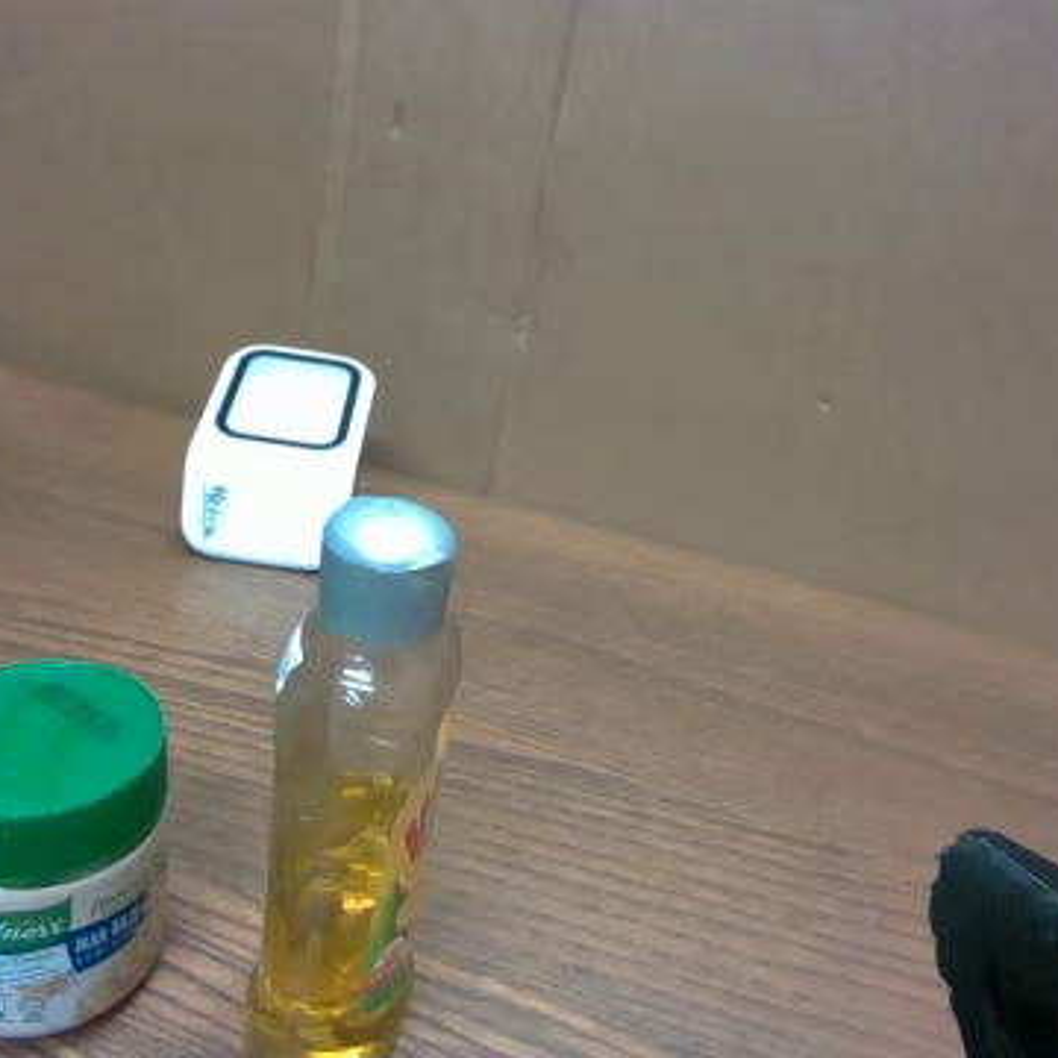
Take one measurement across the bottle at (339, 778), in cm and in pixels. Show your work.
Real size: about 3.9 cm
Endpoints: (276, 769), (433, 793)
Size in the image = sqrt((433 - 276)^2 + (793 - 769)^2) = 159 px
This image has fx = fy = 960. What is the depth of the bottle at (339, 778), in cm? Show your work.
Depth = focal length * real size / size in the image = 960 * 3.9 / 159 = 23.5 cm
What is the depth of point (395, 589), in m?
0.209
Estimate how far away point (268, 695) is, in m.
0.418
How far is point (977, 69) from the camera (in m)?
0.494
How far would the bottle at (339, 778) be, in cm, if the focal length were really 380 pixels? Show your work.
Depth = focal length * real size / size in the image = 380 * 3.9 / 159 = 9.3 cm
